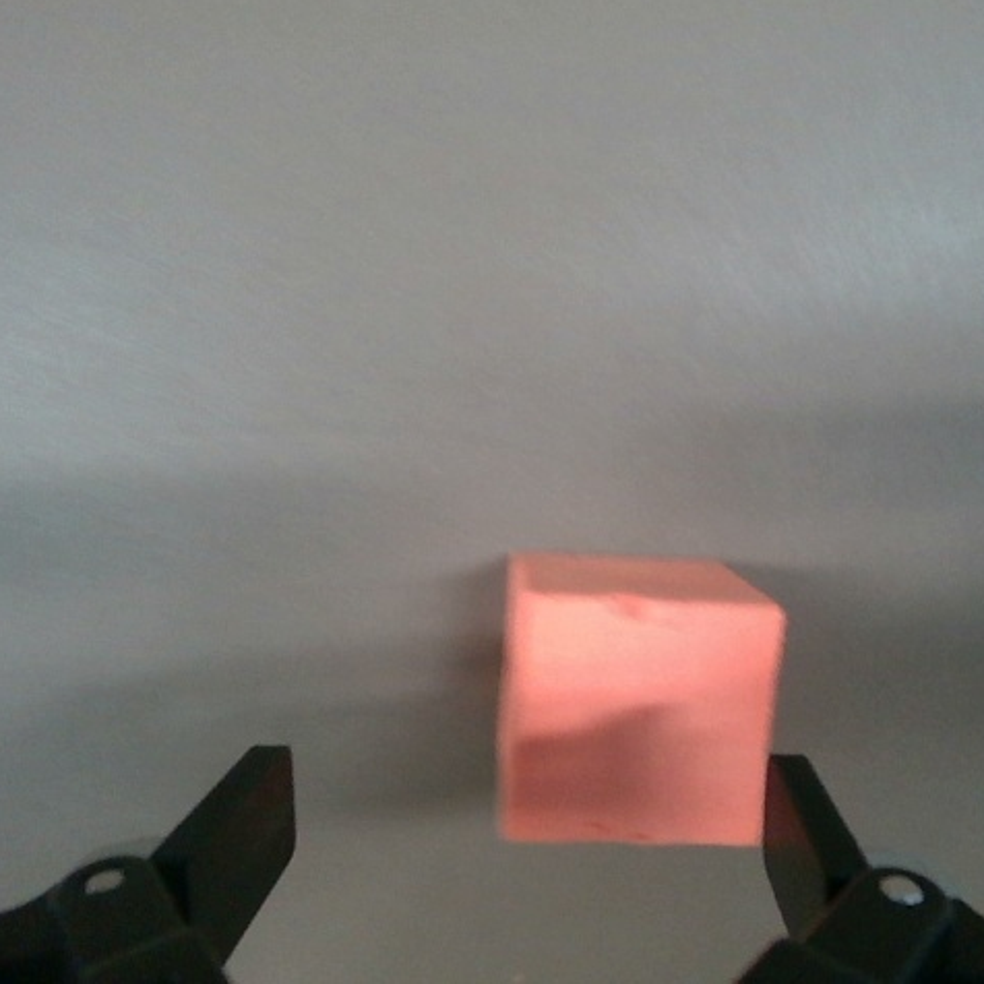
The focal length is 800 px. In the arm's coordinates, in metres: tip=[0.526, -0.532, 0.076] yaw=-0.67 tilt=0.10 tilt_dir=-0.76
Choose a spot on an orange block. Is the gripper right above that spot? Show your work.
Orange block: pixel (637, 701)
Where the gripper would land: (527, 758)
Error right in the image ≈ 0.026 m
Error up in the image ≈ 0.013 m
Image right, in the arm's axes = (cos(yaw), sin(yaw)) = (cos(-0.67), sin(-0.67)) = (0.784, -0.621)
Image up, in the arm's axes = (-sin(yaw), cos(yaw)) = (0.621, 0.784)
Move = error right · image right + error up · image up = 0.026 · (0.784, -0.621) + 0.013 · (0.621, 0.784) = (0.028, -0.006) m
Goal = tip + move = (0.526, -0.532) + (0.028, -0.006) = (0.554, -0.538) m
Length of the move = √(0.028² + (-0.006)²) = 0.029 m
Lined up (within 0.02 m)? 0.029 ≥ 0.02, so no
